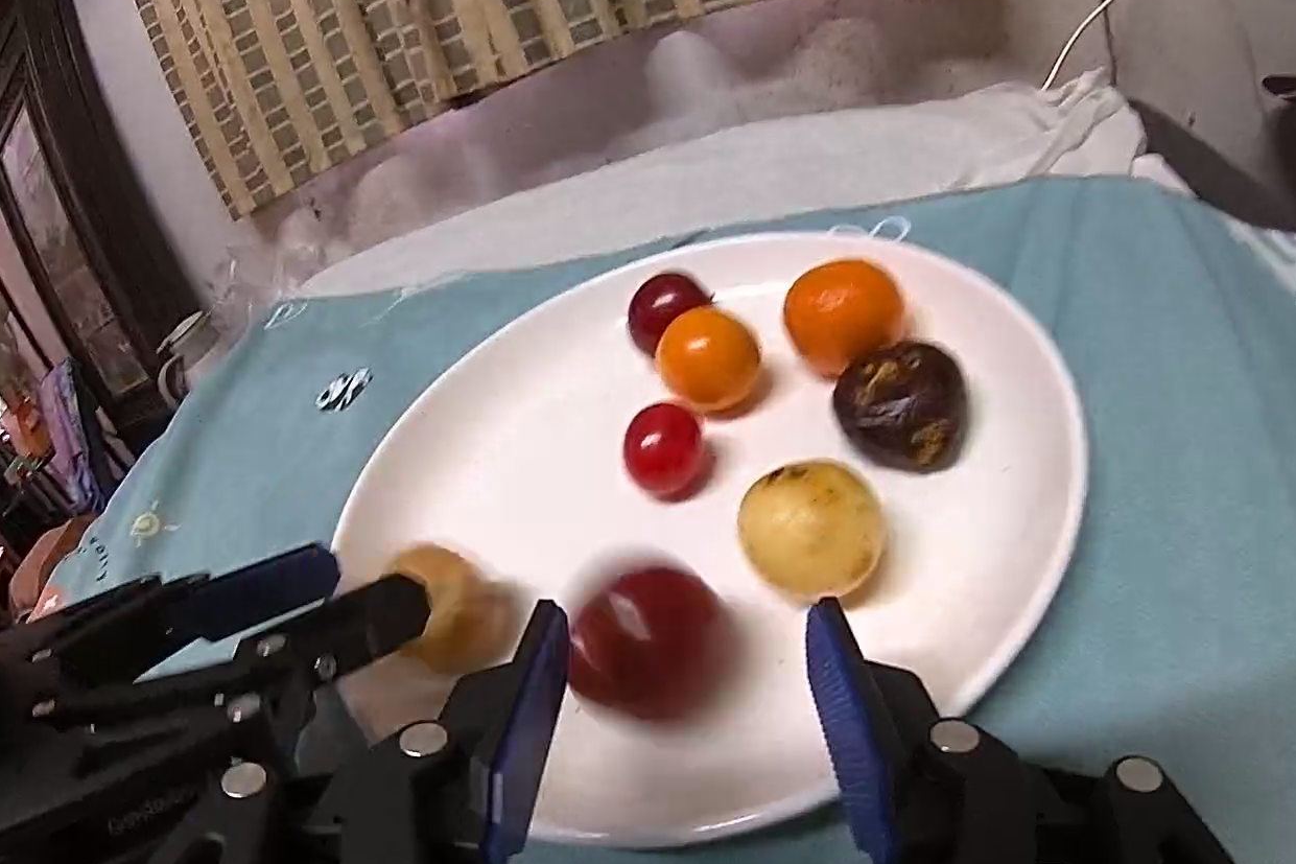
estimated width of the dark red fruit at <662, 447>	0.027 metres
distant one of the plate at <500, 466>, the orange at <843, 310>	the plate
